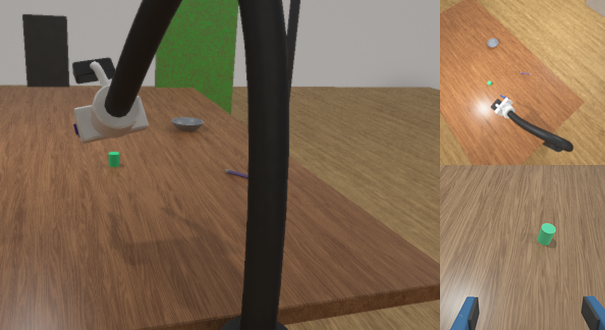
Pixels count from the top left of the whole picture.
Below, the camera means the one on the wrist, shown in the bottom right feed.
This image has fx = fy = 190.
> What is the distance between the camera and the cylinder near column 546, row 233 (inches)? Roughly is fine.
Maybe 13 in.
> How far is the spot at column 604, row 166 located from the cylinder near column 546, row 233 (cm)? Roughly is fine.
Just about 40 cm.
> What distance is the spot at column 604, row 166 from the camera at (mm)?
583 mm from the camera.
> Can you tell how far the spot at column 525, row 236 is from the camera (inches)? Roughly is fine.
Approximately 14 in.
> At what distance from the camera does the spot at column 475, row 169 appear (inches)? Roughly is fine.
18 in or so.
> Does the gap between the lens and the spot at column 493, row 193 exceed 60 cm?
no
